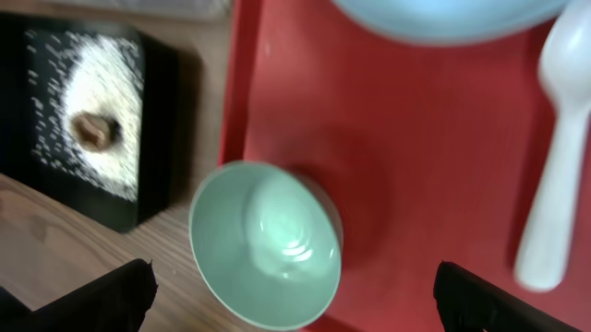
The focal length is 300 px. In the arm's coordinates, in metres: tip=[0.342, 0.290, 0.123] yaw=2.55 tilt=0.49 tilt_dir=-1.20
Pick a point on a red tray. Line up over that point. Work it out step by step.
Red tray: at (413, 124)
Spot straight below the gripper: (366, 190)
Error right in the picture ≈ 0.028 m
Error up in the picture ≈ 0.046 m
Picture right, in the arm's axes = (cos(yaw), sin(yaw)) = (cos(2.55), sin(2.55)) = (-0.830, 0.558)
Picture up, in the arm's axes = (-sin(yaw), cos(yaw)) = (-0.558, -0.830)
Move = error right * picture right + error up * picture up = 0.028 * (-0.830, 0.558) + 0.046 * (-0.558, -0.830) = (-0.049, -0.023) m
New position = tip + move = (0.342, 0.290) + (-0.049, -0.023) = (0.293, 0.267) m
Length of the move = sqrt((-0.049)^2 + (-0.023)^2) = 0.054 m
Lined up already (within 0.02 m)? 0.054 >= 0.02, so no
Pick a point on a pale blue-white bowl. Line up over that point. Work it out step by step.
Pale blue-white bowl: at (440, 22)
Spot straight below the gripper: (366, 190)
Error right in the picture ≈ 0.039 m
Error up in the picture ≈ 0.106 m
Picture right, in the arm's axes = (cos(yaw), sin(yaw)) = (cos(2.55), sin(2.55)) = (-0.830, 0.558)
Picture up, in the arm's axes = (-sin(yaw), cos(yaw)) = (-0.558, -0.830)
Move = error right * picture right + error up * picture up = 0.039 * (-0.830, 0.558) + 0.106 * (-0.558, -0.830) = (-0.092, -0.066) m
New position = tip + move = (0.342, 0.290) + (-0.092, -0.066) = (0.250, 0.224) m
Length of the move = sqrt((-0.092)^2 + (-0.066)^2) = 0.113 m
Lined up already (within 0.02 m)? 0.113 >= 0.02, so no
